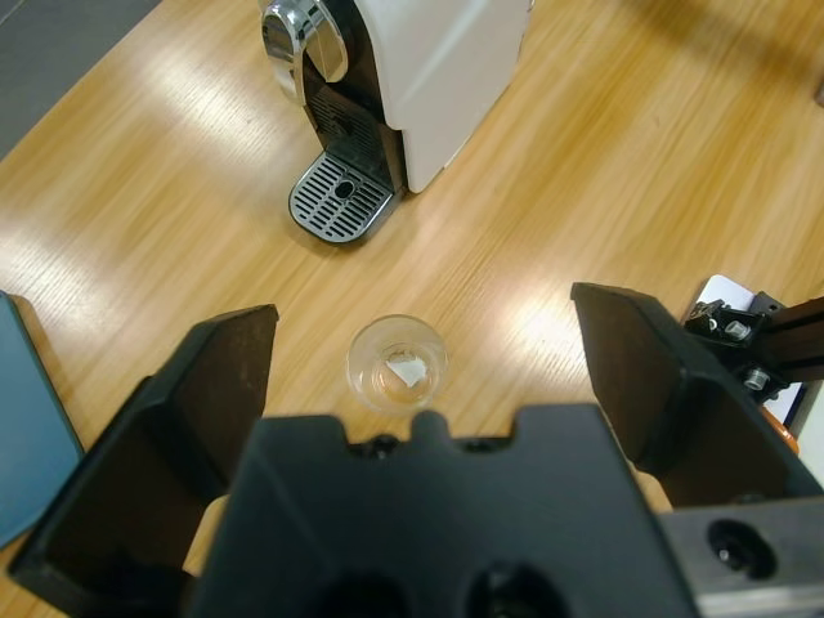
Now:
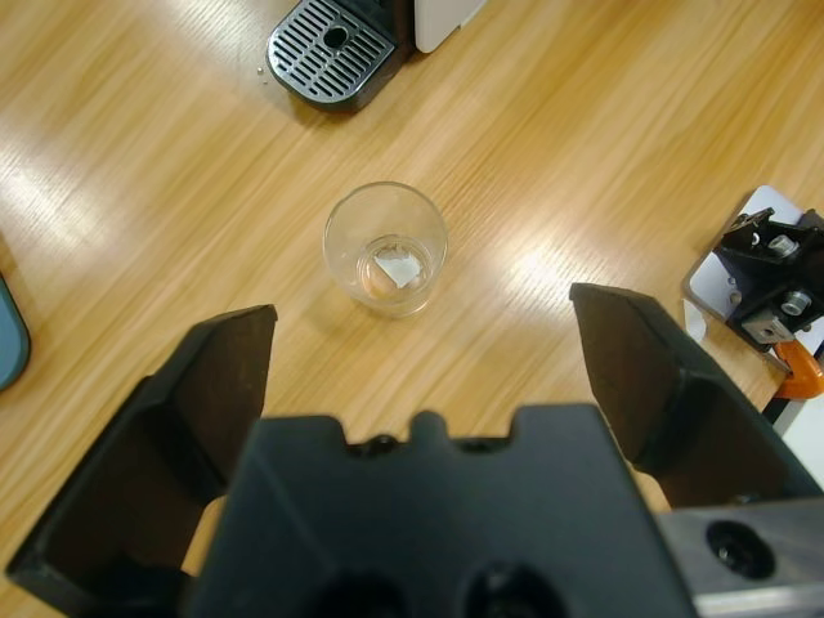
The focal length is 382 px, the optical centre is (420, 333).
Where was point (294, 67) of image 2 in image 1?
[312, 216]
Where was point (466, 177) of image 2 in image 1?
[459, 288]
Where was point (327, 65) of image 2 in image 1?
[339, 212]
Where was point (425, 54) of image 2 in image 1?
[417, 193]
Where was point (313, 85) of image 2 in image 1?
[329, 229]
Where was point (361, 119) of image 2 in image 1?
[368, 247]
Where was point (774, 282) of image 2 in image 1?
[734, 362]
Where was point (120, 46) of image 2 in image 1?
[164, 200]
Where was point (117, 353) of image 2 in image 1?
hidden
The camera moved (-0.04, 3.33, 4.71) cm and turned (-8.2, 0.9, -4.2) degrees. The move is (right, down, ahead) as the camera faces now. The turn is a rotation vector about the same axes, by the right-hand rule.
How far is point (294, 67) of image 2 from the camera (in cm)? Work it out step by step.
Match in image 1: (312, 216)
Lens distortion: small
Corrected for the turn = (312, 216) rotated by (8.2, -0.9, 4.2) degrees = (310, 144)
Disparity in y = 144 - 67 = 77 px
Pixels from centre = 144 - 333 = -189 px
Depth = (focal length · move down - pixels from centre · move ahead) / disparity = (382 · 3.33 - (-189) · 4.71) / 77 = (1272.06 - (-890.19)) / 77 = 2162.25 / 77 = 28.1 cm
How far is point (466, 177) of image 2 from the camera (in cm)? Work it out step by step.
Match in image 1: (459, 288)
Lens distortion: small
Corrected for the turn = (459, 288) rotated by (8.2, -0.9, 4.2) degrees = (459, 234)
Disparity in y = 234 - 177 = 57 px
Pixels from centre = 234 - 333 = -99 px
Depth = (focal length · move down - pixels from centre · move ahead) / disparity = (382 · 3.33 - (-99) · 4.71) / 57 = (1272.06 - (-466.29)) / 57 = 1738.35 / 57 = 30.5 cm
